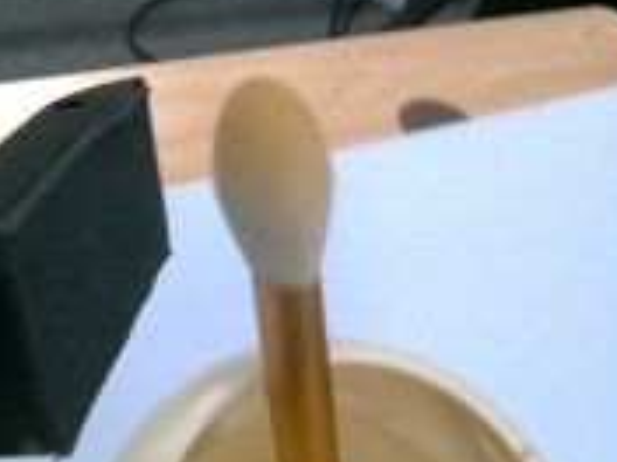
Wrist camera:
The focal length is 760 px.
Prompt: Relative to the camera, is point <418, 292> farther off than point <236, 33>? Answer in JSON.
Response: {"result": false}

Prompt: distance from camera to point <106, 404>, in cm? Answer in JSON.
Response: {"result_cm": 26.0}

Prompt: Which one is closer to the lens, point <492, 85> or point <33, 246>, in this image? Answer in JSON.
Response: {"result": "point <33, 246>"}

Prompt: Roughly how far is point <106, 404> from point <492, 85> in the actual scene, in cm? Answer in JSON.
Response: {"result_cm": 31.2}

